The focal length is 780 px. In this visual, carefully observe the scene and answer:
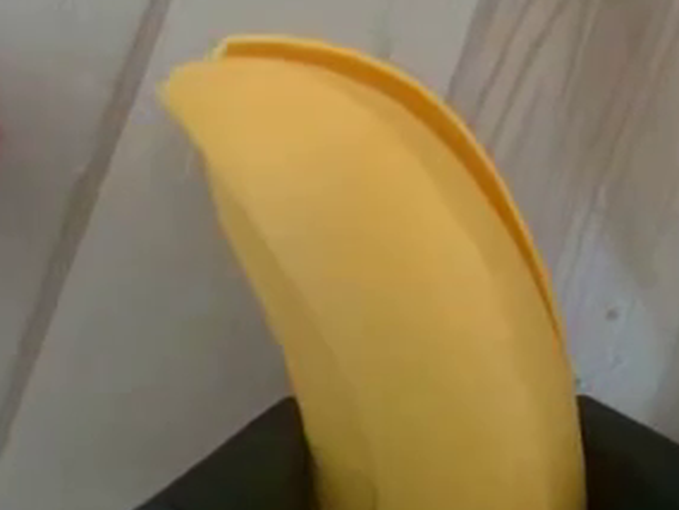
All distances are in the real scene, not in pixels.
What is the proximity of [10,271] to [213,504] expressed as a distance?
5.9 centimetres

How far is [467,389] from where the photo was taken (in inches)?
3.22

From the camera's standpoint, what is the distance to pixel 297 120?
9.0cm

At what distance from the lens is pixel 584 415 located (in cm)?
9.6

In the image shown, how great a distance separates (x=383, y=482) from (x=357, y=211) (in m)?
0.030

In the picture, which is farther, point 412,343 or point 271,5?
point 271,5

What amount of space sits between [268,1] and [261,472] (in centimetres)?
7.3

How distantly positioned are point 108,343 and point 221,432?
21 millimetres

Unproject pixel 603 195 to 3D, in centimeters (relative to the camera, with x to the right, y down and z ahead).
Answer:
(3.9, -0.9, 11.5)

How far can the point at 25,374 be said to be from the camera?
111mm

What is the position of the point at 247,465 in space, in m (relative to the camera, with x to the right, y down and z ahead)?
(-0.009, 0.022, 0.080)

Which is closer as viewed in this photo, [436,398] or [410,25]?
[436,398]

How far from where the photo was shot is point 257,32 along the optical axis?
0.118 metres

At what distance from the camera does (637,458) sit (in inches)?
3.21

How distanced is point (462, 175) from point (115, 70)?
5.7 cm

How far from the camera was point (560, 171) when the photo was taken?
4.55 inches

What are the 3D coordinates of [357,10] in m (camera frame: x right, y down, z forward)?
(0.003, -0.037, 0.119)

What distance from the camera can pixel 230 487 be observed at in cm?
7.5

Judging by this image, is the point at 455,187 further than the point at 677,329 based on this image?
No

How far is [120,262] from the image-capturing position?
114mm

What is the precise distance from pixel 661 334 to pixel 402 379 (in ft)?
0.165
